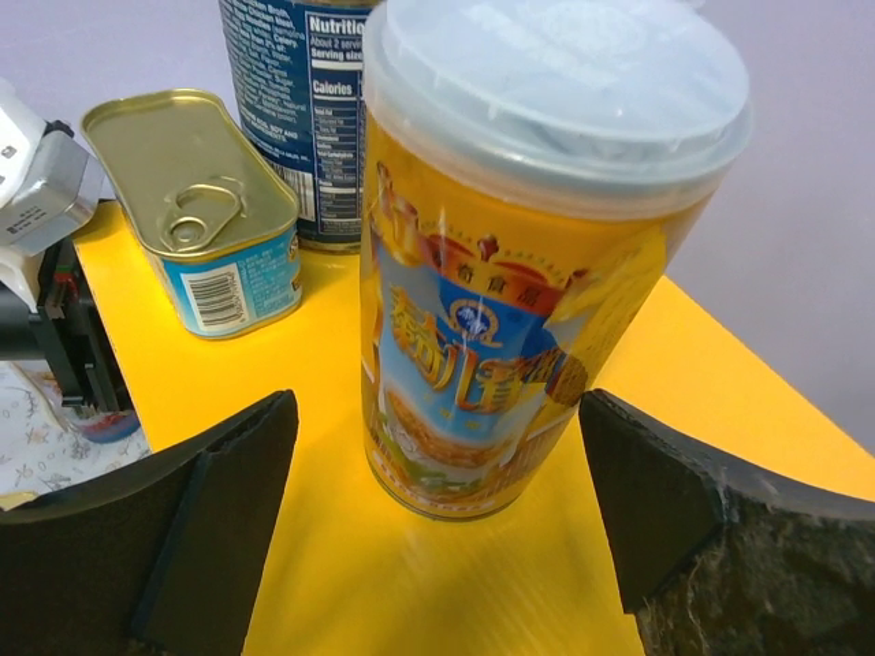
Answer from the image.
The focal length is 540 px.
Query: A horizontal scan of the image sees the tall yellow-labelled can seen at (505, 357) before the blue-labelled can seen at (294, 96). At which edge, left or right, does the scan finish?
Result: left
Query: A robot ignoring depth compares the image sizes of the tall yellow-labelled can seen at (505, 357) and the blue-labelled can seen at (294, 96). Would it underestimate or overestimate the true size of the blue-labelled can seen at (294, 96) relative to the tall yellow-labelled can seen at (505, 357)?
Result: underestimate
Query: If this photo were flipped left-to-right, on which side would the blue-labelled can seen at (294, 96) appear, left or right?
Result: right
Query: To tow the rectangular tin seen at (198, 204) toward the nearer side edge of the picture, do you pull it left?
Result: yes
